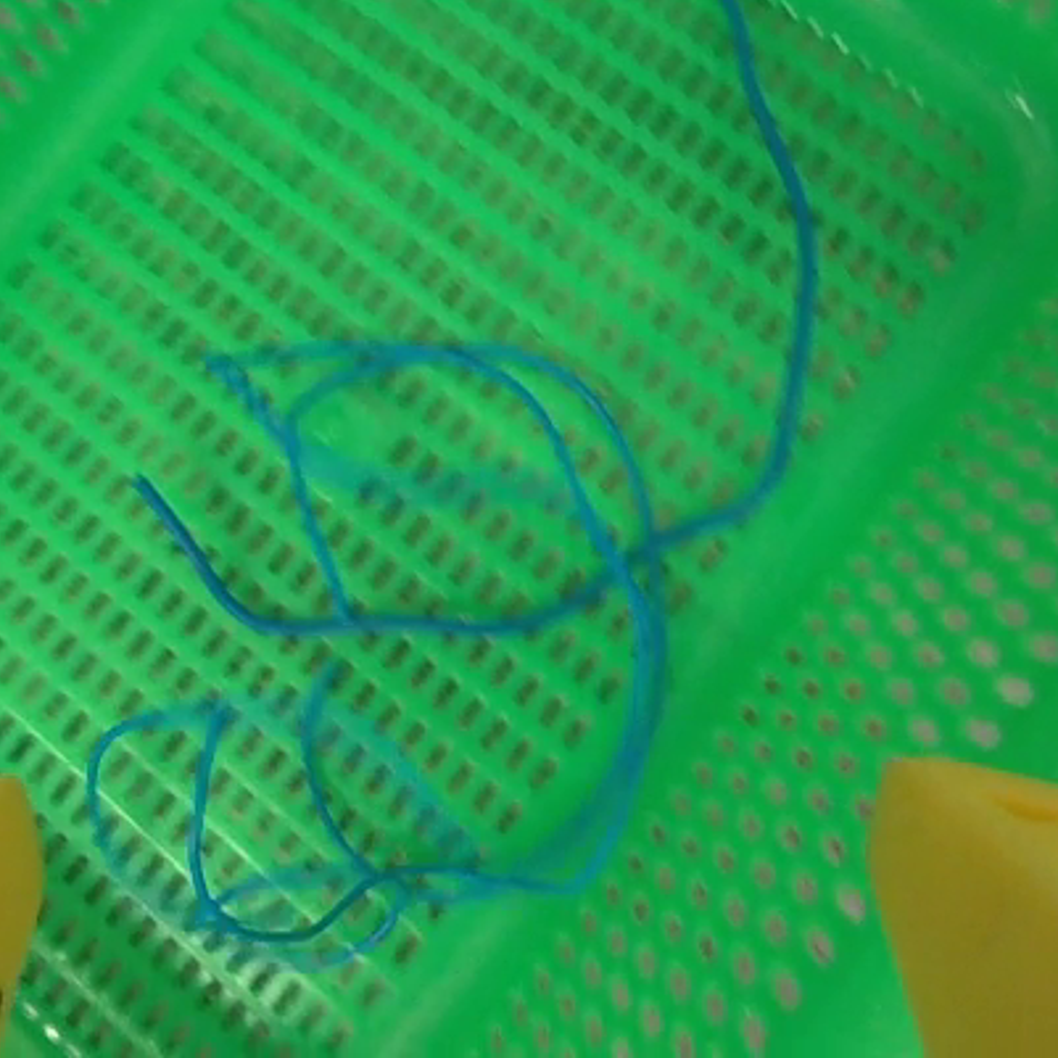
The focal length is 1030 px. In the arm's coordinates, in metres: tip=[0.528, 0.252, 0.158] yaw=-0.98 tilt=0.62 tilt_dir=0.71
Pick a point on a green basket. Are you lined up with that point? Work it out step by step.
Green basket: at (6, 106)
Spot straight below the gripper: (502, 695)
Offset right in the image ≈ -0.106 m
Offset up in the image ≈ 0.130 m
Image right, in the arm's axes = (cos(yaw), sin(yaw)) = (cos(-0.98), sin(-0.98)) = (0.557, -0.830)
Image up, in the arm's axes = (-sin(yaw), cos(yaw)) = (0.830, 0.557)
Move = offset right * image right + offset up * image up = -0.106 * (0.557, -0.830) + 0.130 * (0.830, 0.557) = (0.049, 0.160) m
New position = tip + move = (0.528, 0.252) + (0.049, 0.160) = (0.577, 0.412) m
Length of the move = sqrt(0.049^2 + 0.160^2) = 0.167 m
Lined up (within 0.02 m)? 0.167 >= 0.02, so no
